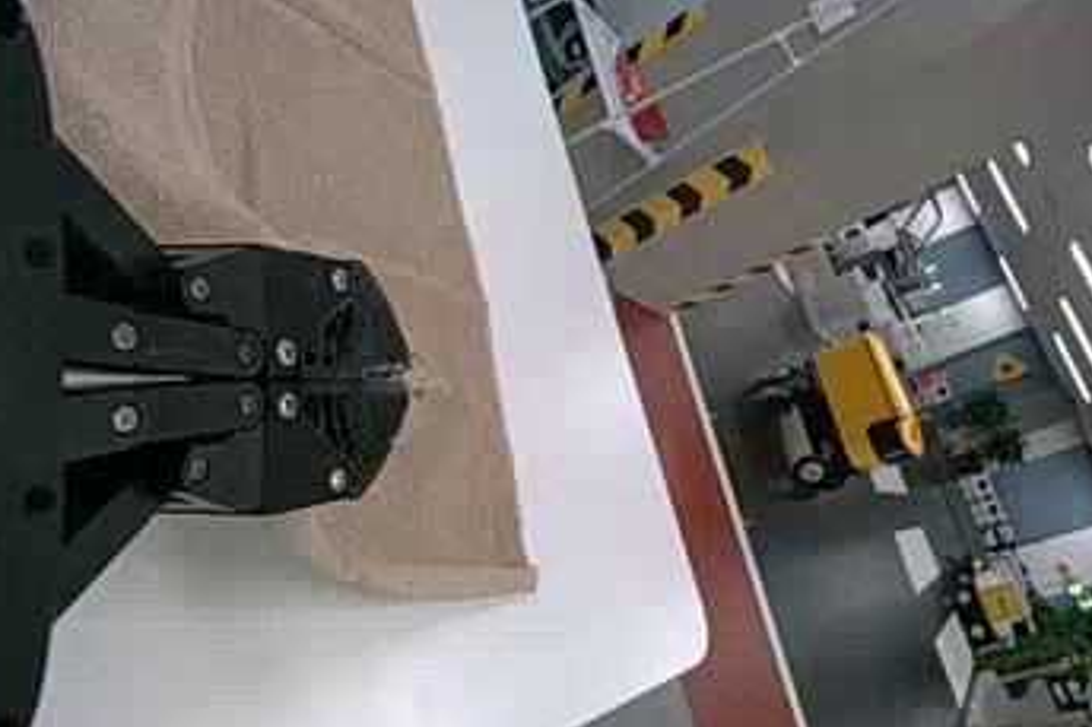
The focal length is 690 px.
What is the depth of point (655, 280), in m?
2.831
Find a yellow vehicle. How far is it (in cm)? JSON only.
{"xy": [849, 426], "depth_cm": 391.8}
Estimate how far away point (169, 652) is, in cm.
25.0
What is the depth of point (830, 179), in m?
2.433
